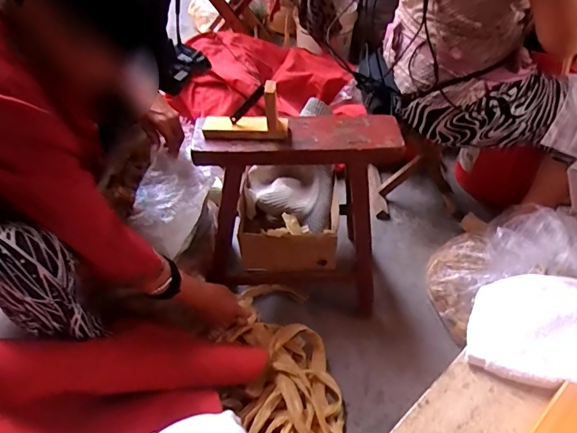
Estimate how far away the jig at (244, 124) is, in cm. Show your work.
Endpoints: (201, 128), (289, 128)
True size ≈ 15.7 cm
Apparent size = 289 − 201 = 88 px
Focal length ≈ 440 px
Distance from the camera = focal length × true size ÷ apparent size = 440 × 15.7 ÷ 88 = 78.5 cm
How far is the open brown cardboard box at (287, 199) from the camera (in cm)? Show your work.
Endpoints: (288, 165), (288, 270)
True size ≈ 23.4 cm
Apparent size = 270 − 165 = 105 px
Distance from the camera = focal length × true size ÷ apparent size = 440 × 23.4 ÷ 105 = 98.1 cm
